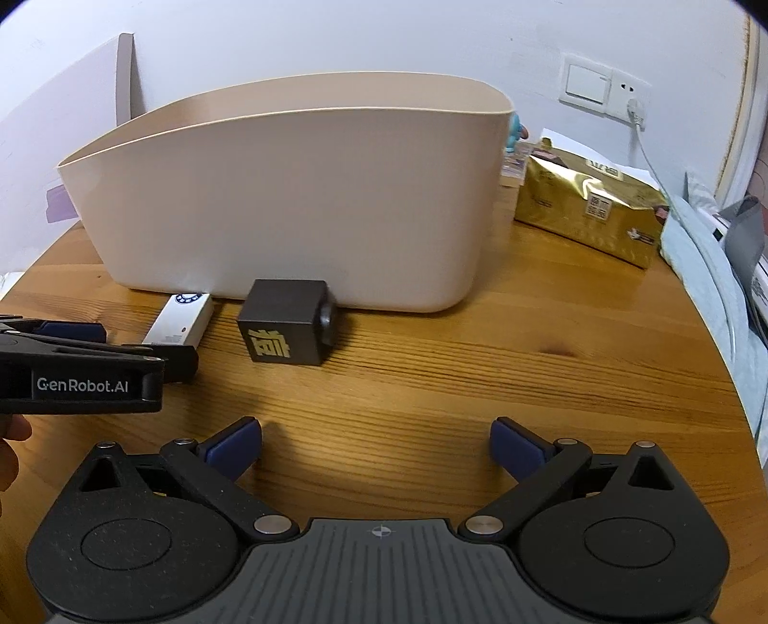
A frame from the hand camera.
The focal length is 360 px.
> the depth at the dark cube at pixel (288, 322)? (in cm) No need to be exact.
16 centimeters
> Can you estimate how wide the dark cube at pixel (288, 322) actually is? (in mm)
48 millimeters
